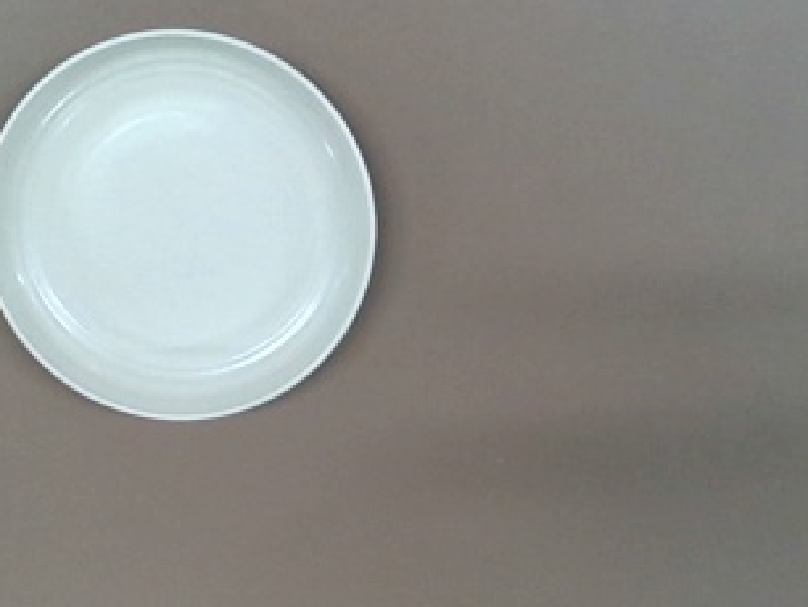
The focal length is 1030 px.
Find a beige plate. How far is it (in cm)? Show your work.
Position in the image: (178, 228)
Opposite edges: (179, 30), (179, 420)
Apparent size = 420 - 30 = 390 px
Actual size ≈ 20.0 cm
Depth = focal length · actual size / apparent size = 1030 · 20.0 / 390 = 52.8 cm
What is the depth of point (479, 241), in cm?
54.2
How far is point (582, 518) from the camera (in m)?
0.584
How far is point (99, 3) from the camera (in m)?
0.508
